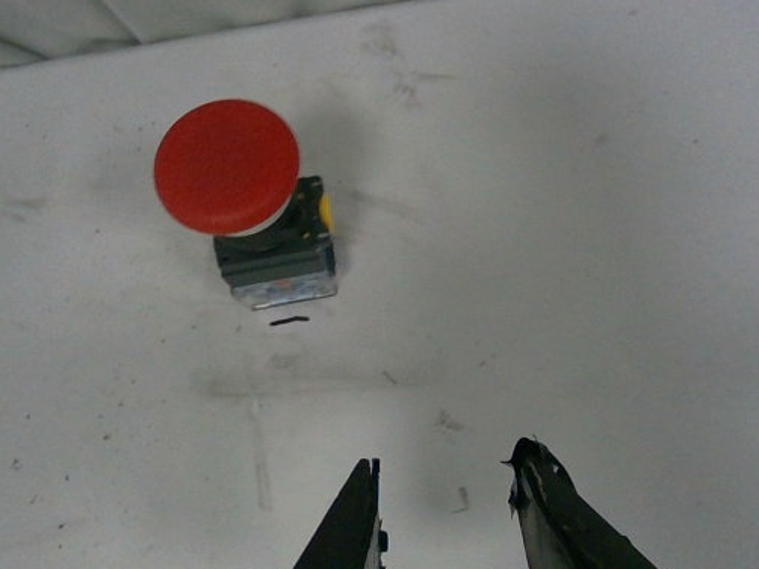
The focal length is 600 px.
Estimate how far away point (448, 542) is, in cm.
19.3
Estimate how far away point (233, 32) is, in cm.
24.8
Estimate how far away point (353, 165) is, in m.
0.23
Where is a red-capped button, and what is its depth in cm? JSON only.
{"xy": [226, 162], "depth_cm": 15.1}
